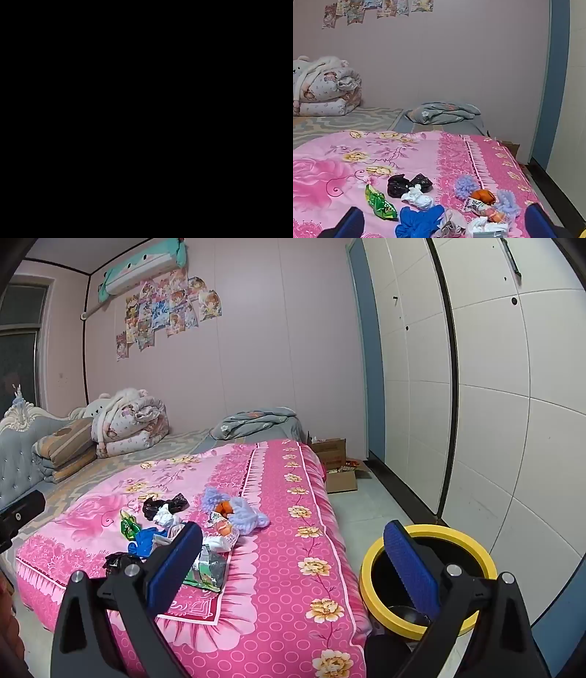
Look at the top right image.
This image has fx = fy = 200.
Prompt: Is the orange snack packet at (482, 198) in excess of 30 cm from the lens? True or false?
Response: true

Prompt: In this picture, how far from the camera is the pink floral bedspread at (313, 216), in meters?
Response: 0.332

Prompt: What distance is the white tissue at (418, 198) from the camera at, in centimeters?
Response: 43.3

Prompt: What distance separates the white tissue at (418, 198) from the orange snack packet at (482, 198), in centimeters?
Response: 15.5

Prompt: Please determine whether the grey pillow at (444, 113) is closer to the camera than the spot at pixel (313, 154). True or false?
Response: false

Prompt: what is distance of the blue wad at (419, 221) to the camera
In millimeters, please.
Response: 342

